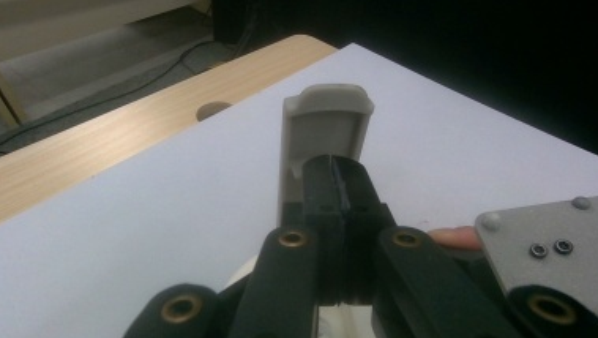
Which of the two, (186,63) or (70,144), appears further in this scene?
(186,63)

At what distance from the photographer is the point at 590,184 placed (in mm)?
366

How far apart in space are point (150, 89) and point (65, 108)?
0.35 meters

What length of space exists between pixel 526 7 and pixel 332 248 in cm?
76.5

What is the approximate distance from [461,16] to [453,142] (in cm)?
45.6

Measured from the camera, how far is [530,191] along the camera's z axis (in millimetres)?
350

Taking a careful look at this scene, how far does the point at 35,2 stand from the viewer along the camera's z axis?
1.18 metres

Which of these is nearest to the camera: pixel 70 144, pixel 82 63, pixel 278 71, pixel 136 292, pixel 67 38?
pixel 136 292

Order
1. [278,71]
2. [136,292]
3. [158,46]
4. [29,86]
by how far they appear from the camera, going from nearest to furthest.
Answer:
[136,292], [278,71], [29,86], [158,46]

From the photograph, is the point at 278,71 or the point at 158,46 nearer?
the point at 278,71

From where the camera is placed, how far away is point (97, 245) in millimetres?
264

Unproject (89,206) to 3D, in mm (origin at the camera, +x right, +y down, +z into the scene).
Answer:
(-177, 31, 287)

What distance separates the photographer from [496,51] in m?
0.70

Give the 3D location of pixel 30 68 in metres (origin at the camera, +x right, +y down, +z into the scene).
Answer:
(-1.246, -0.465, 1.561)

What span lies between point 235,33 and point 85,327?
1.66 metres

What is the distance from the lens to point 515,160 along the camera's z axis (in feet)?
1.25

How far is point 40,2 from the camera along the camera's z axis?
118.8 cm

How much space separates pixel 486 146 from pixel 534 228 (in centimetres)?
31.8

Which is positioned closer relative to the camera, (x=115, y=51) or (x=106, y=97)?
(x=106, y=97)

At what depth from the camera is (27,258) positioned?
0.25 metres

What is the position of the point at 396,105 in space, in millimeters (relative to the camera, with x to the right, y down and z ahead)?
(123, -81, 431)

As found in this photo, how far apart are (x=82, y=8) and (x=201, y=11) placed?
90.9 centimetres

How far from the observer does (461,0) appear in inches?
27.16
